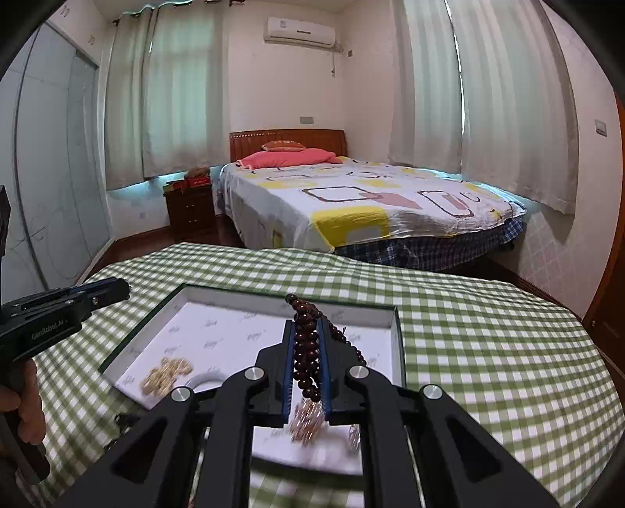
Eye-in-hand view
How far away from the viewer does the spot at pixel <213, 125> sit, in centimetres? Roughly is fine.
194 cm
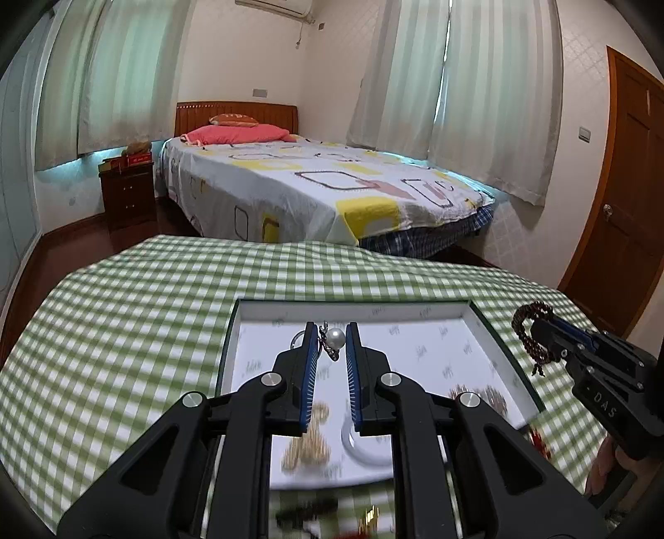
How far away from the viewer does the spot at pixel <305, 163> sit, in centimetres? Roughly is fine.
96 cm
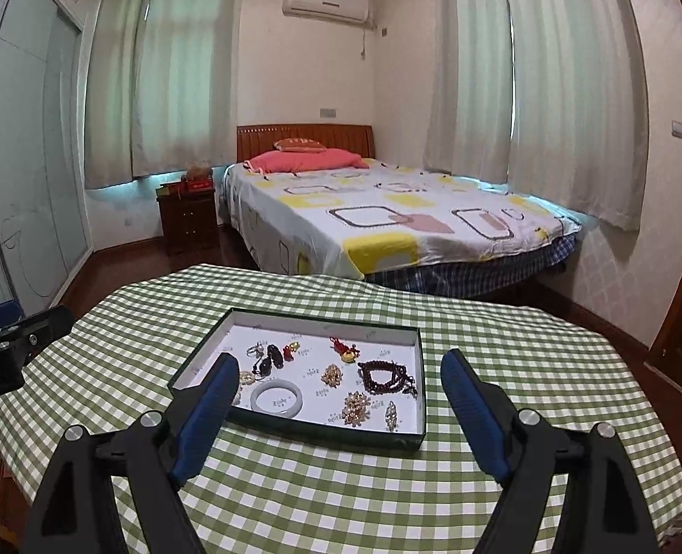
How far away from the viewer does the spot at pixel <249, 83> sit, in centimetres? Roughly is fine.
219 cm
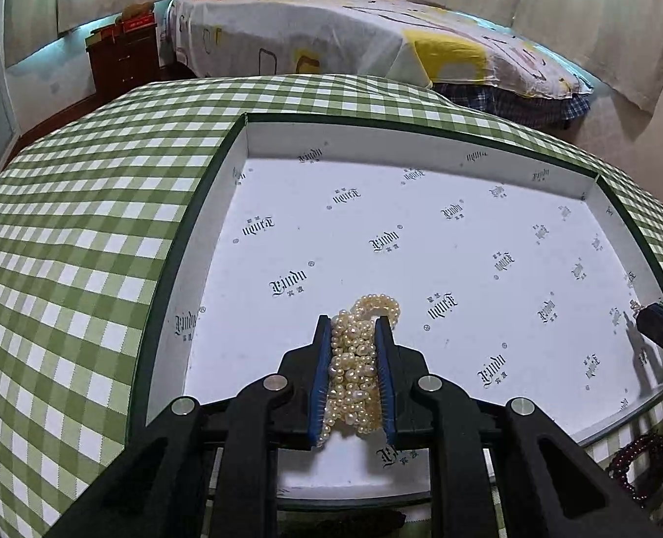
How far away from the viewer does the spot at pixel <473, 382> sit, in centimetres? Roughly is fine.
12 cm
